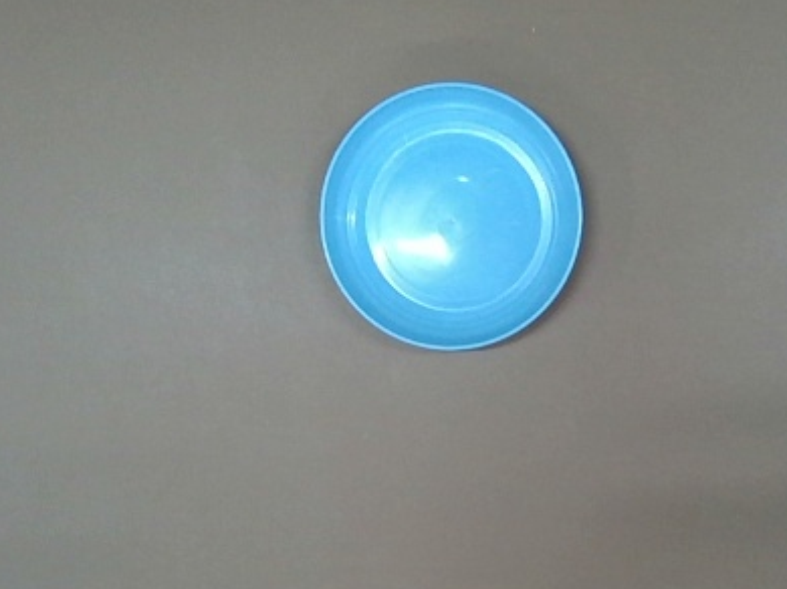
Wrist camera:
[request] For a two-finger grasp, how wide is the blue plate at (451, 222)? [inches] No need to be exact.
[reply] Around 8 inches.
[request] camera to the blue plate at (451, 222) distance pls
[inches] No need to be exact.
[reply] Around 24 inches.
